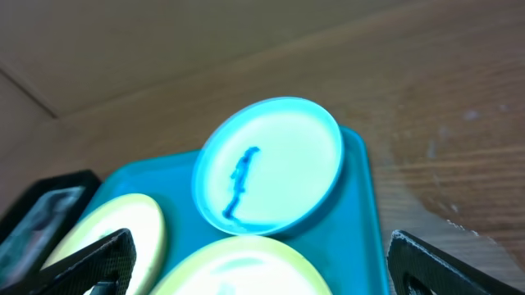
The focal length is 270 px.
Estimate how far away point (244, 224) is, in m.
0.287
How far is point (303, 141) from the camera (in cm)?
32.5
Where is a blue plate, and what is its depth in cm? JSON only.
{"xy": [271, 164], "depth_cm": 32.8}
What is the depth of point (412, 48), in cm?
38.9
